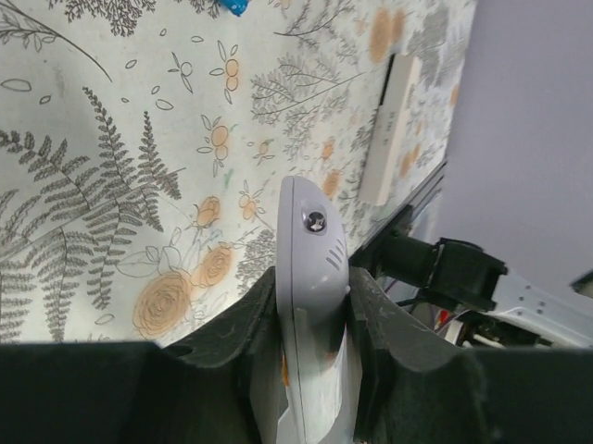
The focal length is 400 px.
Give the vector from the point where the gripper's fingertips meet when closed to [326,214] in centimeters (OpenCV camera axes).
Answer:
(-0.1, -2.2, -3.7)

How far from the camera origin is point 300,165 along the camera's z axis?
12.14 inches

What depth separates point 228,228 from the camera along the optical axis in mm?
256

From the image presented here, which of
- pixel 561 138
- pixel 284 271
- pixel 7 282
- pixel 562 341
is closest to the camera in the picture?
pixel 284 271

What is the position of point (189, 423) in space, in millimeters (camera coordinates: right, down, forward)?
(-13, 24, 49)

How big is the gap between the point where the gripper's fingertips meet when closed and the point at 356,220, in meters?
0.301

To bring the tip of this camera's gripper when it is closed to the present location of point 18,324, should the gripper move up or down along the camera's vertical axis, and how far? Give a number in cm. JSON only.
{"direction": "down", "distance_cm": 2.0}

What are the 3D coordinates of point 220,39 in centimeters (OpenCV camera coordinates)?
(-3.8, -9.2, 20.3)

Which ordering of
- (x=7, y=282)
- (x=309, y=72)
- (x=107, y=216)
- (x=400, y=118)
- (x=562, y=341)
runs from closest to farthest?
(x=7, y=282) < (x=107, y=216) < (x=309, y=72) < (x=400, y=118) < (x=562, y=341)

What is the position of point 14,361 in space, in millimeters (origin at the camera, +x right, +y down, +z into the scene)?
(-24, 12, 35)

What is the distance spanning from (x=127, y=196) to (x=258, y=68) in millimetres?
106

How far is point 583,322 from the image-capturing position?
0.452 m

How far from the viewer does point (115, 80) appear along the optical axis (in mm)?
166

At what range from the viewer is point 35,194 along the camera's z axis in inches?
6.05

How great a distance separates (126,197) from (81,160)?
2.7cm

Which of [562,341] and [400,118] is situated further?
[562,341]

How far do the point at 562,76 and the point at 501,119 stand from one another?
0.111 m

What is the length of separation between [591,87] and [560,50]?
2.99 inches

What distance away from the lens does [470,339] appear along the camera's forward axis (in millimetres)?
461

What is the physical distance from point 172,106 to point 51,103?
0.054 m

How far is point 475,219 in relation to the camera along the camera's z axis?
30.74 inches

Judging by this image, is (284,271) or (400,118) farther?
(400,118)

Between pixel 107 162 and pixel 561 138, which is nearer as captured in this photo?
pixel 107 162

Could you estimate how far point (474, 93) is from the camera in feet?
2.245

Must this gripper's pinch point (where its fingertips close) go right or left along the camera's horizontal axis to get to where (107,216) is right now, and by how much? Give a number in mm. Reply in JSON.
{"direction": "left", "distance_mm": 92}

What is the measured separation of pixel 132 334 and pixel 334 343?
141mm

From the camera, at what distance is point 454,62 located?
60.2 cm
